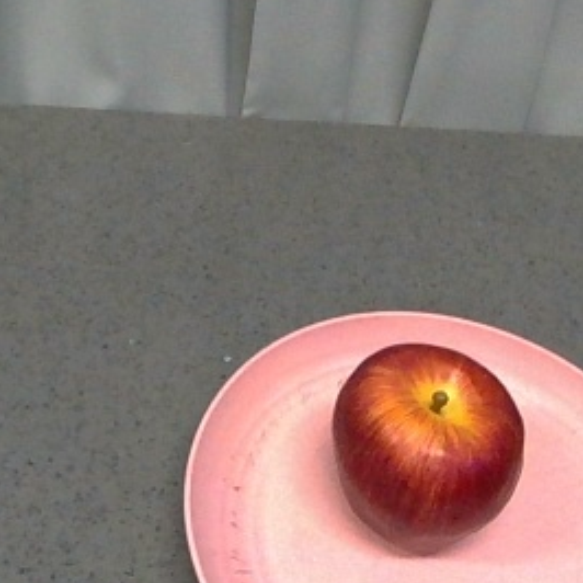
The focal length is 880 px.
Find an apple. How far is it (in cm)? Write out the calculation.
Pixel: (426, 424)
Edge pixels: (380, 350), (470, 531)
Apparent size = sqrt((470 - 380)^2 + (531 - 350)^2) = 202 px
Physical size: about 8.1 cm
Distance = focal length * physical size / apparent size = 880 * 8.1 / 202 = 35.3 cm
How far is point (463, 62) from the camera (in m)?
0.667
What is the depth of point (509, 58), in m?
0.665
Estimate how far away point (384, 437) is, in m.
0.355
